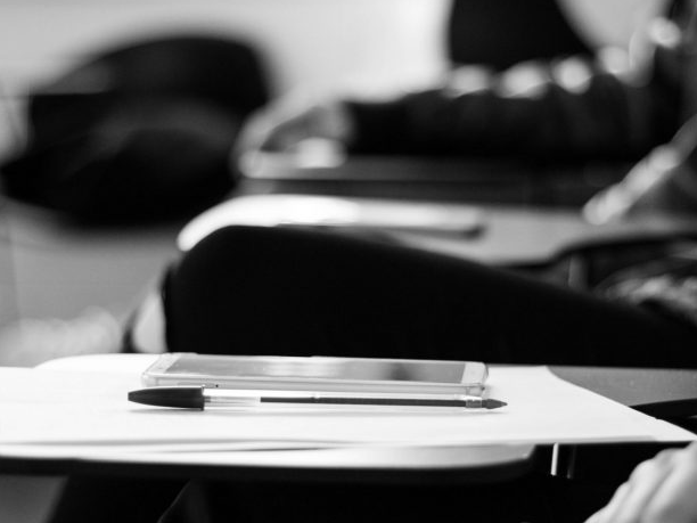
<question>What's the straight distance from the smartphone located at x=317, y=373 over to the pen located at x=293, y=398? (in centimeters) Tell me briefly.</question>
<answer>Straight line: 3.2 centimeters.</answer>
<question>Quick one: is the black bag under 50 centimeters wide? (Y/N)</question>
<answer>Y.</answer>
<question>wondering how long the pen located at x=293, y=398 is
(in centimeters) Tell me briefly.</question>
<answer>Looks like 14.5 centimeters.</answer>
